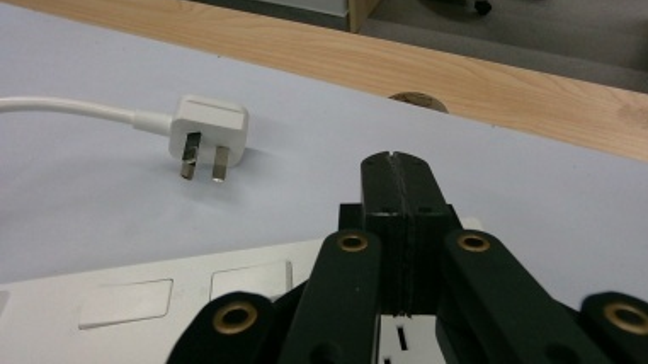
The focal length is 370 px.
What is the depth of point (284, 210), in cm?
18.7
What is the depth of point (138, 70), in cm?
26.8
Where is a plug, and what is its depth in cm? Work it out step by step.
Position in the image: (208, 125)
Edge pixels: (171, 135), (246, 142)
Apparent size = sqrt((246 - 171)**2 + (142 - 135)**2) = 75 px
Real size ~ 3.5 cm
Depth = focal length * real size / apparent size = 370 * 3.5 / 75 = 17.3 cm
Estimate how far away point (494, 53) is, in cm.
141.2
